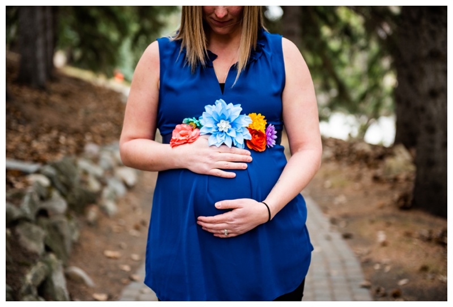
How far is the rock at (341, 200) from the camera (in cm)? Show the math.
Edges: (333, 200), (347, 200)
True size ≈ 21.8 cm
Size in the image = 347 - 333 = 14 px
Focal length ≈ 490 px
Distance from the camera = focal length * true size / size in the image = 490 * 21.8 / 14 = 763.0 cm
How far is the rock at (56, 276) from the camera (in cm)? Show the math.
Edges: (47, 253), (58, 301)
True size ≈ 40.0 cm
Size in the image = sqrt((58 - 47)^2 + (301 - 253)^2) = 49 px
Distance from the camera = focal length * true size / size in the image = 490 * 40.0 / 49 = 400.0 cm
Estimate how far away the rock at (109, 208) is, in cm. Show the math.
Edges: (102, 199), (114, 214)
True size ≈ 25.8 cm
Size in the image = sqrt((114 - 102)^2 + (214 - 199)^2) = 19 px
Distance from the camera = focal length * true size / size in the image = 490 * 25.8 / 19 = 665.4 cm
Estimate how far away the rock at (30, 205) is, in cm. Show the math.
Edges: (34, 190), (26, 218)
True size ≈ 27.1 cm
Size in the image = sqrt((34 - 26)^2 + (218 - 190)^2) = 29 px
Distance from the camera = focal length * true size / size in the image = 490 * 27.1 / 29 = 457.9 cm
